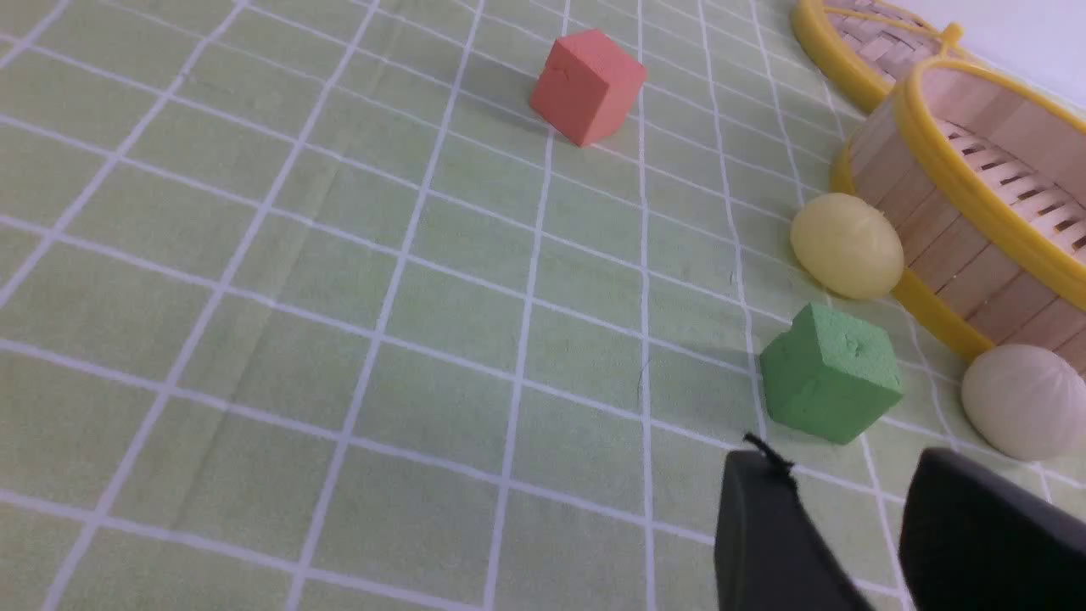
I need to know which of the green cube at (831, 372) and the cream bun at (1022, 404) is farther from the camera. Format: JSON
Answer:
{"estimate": "cream bun"}
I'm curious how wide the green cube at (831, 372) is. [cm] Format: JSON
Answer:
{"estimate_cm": 5.2}
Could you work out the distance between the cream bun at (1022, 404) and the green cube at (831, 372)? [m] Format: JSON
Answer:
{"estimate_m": 0.107}
